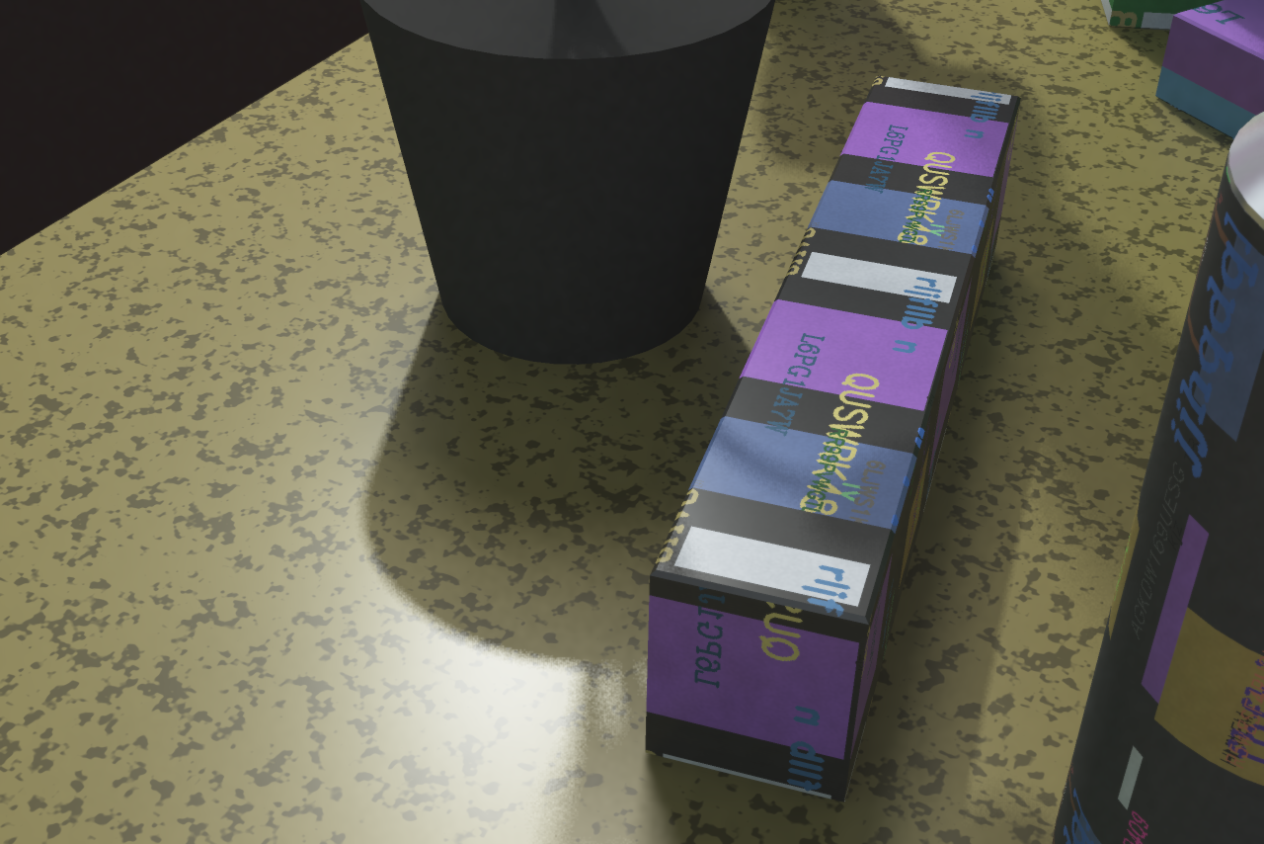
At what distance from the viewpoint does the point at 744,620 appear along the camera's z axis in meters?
0.266

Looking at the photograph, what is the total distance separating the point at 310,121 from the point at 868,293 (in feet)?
0.698

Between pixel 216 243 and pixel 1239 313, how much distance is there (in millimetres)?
294

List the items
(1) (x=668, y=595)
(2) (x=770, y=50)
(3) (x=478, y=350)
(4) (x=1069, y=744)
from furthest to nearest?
(2) (x=770, y=50) > (3) (x=478, y=350) > (4) (x=1069, y=744) > (1) (x=668, y=595)

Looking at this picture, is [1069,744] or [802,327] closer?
[1069,744]

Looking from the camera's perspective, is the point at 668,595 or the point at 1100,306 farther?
the point at 1100,306

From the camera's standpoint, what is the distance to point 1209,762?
22.2cm

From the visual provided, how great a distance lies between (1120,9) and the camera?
0.534 meters

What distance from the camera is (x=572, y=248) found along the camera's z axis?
0.360 m

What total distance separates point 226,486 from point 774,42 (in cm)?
25.6

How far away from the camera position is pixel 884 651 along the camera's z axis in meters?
0.309

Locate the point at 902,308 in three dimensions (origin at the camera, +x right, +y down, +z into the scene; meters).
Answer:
(0.053, -0.022, 0.327)

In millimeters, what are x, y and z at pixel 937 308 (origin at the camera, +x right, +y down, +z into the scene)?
(60, -22, 327)

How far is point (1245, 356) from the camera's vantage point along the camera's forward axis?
0.194 m

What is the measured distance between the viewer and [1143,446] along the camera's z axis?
36.4 cm

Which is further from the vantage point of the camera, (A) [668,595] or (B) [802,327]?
(B) [802,327]

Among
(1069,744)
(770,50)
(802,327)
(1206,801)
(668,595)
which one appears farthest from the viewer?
(770,50)

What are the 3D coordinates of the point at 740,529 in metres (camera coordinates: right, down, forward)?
(0.018, 0.018, 0.275)

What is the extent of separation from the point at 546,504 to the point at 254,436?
68 mm

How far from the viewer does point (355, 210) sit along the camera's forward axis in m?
0.441

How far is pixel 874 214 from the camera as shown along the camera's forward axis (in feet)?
1.168

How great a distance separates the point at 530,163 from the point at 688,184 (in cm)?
3.7

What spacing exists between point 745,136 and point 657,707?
233mm
